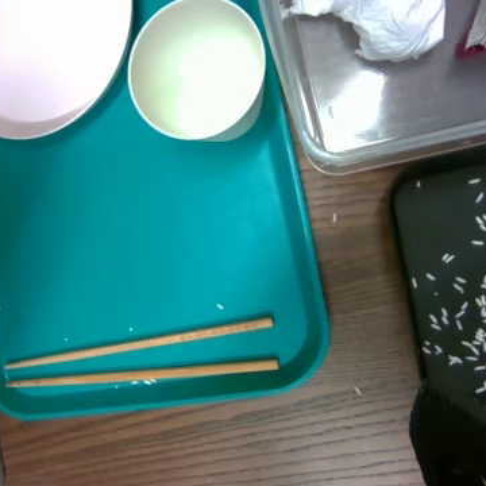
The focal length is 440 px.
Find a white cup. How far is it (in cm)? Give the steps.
Pixel: (197, 68)
Edges: (128, 70), (265, 70)
Size in pixels = 265 - 128 = 137 px
Physical size: about 7.6 cm
Distance from the camera = focal length * physical size / size in pixels = 440 * 7.6 / 137 = 24.4 cm
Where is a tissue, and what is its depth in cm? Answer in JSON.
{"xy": [381, 24], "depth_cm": 25.0}
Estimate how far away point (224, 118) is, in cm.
23.8
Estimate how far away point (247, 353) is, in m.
0.329
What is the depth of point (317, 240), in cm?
31.0
